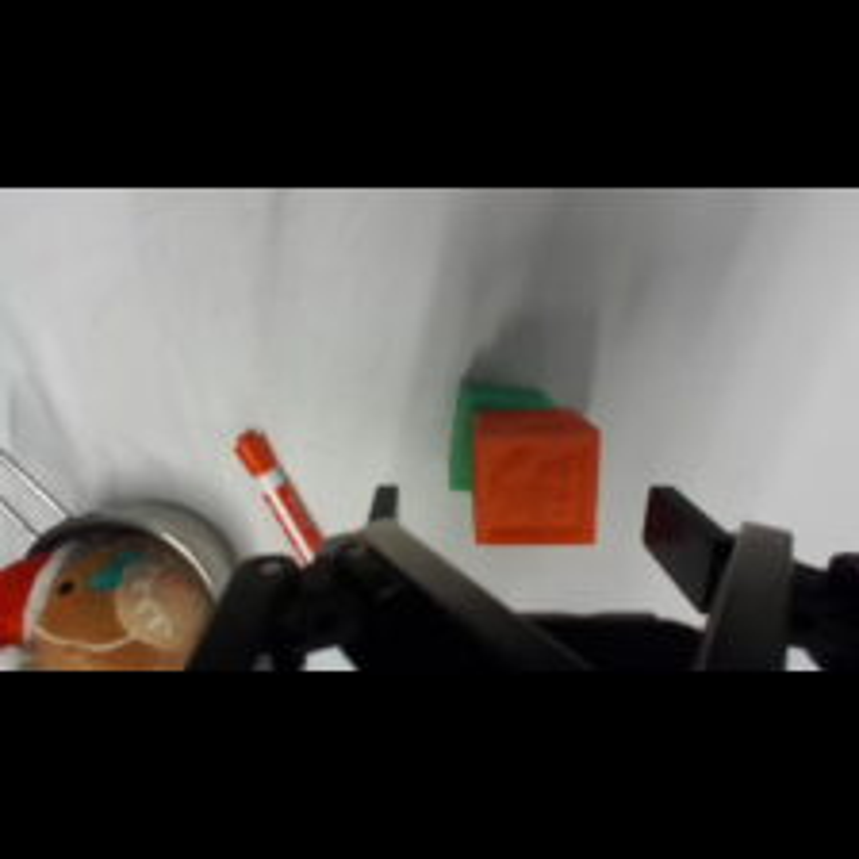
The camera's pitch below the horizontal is 75 degrees.
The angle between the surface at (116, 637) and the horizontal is 23 degrees.
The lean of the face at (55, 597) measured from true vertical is 52 degrees.
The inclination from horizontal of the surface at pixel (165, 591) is 63 degrees.
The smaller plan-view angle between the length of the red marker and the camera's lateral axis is 65 degrees.
